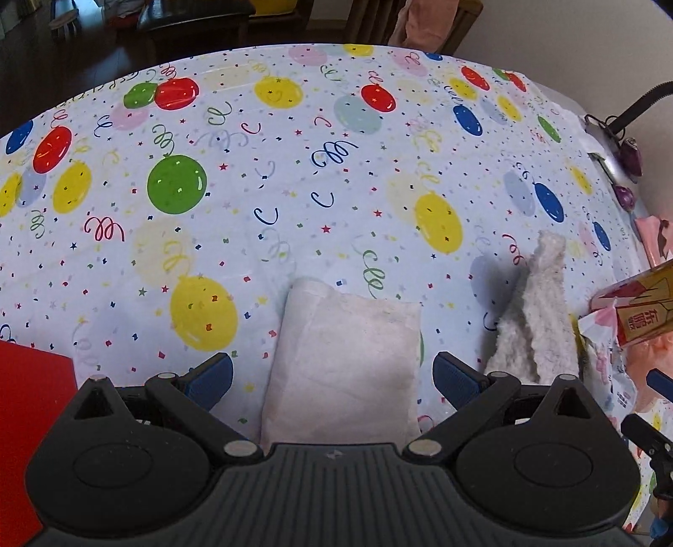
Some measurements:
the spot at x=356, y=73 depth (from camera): 270 mm
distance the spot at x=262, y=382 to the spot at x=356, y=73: 291 mm
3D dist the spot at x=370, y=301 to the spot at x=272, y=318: 61 mm
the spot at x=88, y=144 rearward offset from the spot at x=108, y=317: 28 mm
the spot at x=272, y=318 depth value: 177 mm
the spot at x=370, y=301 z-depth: 194 mm
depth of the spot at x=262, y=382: 165 mm
